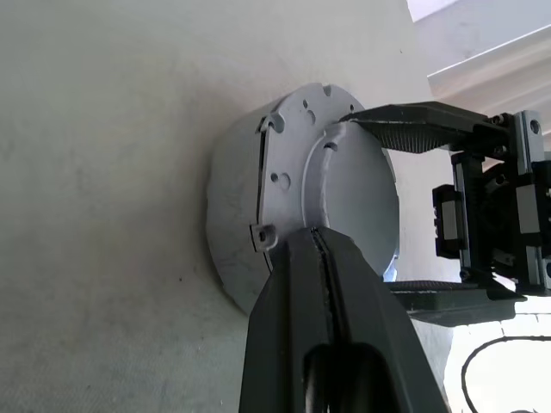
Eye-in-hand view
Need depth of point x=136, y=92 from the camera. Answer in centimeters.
10.7 cm
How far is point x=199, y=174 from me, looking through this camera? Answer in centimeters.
11.9 cm
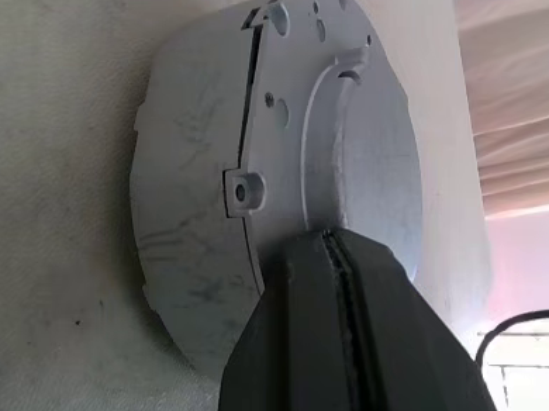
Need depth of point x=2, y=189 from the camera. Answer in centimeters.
9.3 cm
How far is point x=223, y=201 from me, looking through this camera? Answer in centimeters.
9.0 cm
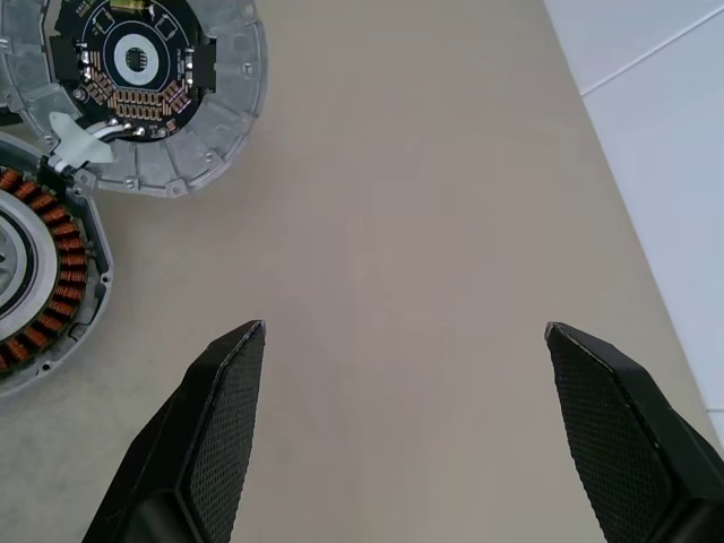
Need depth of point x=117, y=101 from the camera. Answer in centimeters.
14.5 cm
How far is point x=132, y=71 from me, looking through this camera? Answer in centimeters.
14.6 cm
